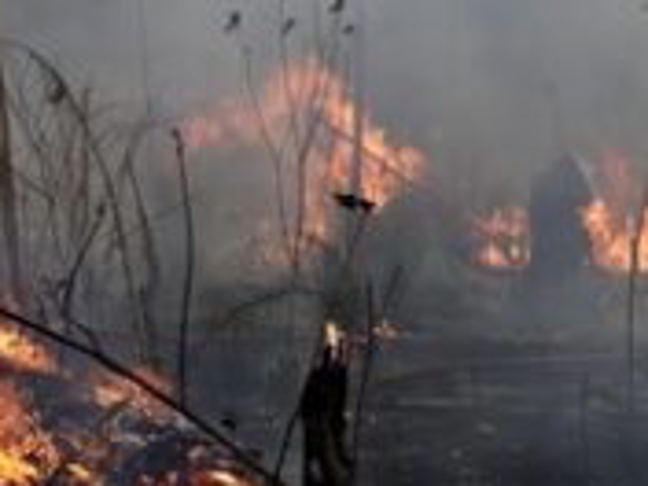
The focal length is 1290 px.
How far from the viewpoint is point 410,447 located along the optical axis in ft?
32.9

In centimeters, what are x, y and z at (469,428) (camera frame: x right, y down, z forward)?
(119, 152, 1059)

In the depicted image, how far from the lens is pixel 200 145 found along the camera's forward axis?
72.5 feet

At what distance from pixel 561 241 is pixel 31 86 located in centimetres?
1007

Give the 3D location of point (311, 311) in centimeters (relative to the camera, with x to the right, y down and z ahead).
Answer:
(-11, 81, 1574)

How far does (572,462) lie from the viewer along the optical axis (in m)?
9.31

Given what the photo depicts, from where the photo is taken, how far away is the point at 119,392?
715cm

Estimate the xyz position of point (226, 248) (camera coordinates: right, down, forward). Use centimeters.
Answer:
(-142, 11, 2101)

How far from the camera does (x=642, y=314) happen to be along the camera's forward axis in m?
16.5

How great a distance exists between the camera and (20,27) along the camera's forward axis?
2336 cm

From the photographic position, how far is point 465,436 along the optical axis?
10.3m

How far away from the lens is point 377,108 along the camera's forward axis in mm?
23549

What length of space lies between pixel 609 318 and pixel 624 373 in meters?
3.33

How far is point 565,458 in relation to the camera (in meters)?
9.44
